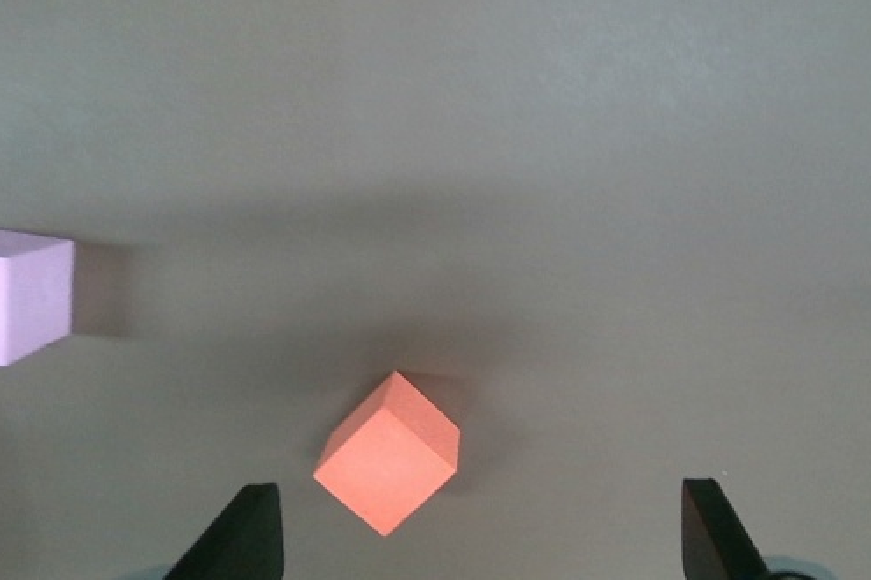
> Which side, right or left, should the arm veer to avoid clipping the small matte purple foam cube near (18,273)?
Right.
> Does a push to the left in the image carry the small pink block near (388,457) toward or away from the small matte purple foam cube near (18,273)?
Toward.
> After rotating the image 180 degrees, would the small matte purple foam cube near (18,273) be shown higher than the small pink block near (388,457)?
No.
